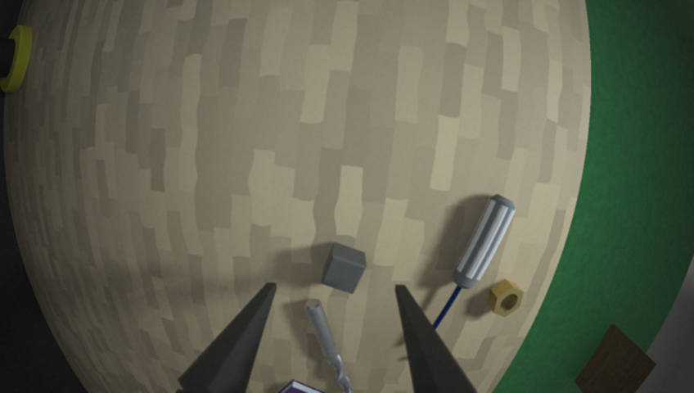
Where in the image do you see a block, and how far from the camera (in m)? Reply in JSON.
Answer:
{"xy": [344, 268], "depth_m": 0.155}

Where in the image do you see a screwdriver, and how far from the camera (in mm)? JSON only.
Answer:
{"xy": [480, 247], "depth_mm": 157}

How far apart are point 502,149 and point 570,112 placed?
0.076 m

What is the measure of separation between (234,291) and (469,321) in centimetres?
19.0

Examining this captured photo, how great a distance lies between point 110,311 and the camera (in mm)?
198

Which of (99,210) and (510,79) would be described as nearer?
(510,79)

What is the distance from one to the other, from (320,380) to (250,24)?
0.947 feet

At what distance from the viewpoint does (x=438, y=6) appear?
13.7 centimetres

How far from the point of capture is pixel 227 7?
0.136m

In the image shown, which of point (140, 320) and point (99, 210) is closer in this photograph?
point (99, 210)

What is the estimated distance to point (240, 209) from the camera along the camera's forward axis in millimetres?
169

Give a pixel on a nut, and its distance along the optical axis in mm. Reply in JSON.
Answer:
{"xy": [509, 301], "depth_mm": 181}

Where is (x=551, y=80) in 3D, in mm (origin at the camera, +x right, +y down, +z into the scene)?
(150, -85, 146)

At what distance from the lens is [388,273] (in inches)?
7.08

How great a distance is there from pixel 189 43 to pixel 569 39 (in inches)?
11.18

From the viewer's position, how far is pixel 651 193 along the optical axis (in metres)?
1.057

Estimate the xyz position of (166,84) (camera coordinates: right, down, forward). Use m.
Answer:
(-0.126, -0.078, 0.148)

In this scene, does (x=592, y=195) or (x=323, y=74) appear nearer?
(x=323, y=74)

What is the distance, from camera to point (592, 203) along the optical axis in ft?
3.518

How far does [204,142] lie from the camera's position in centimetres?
15.8
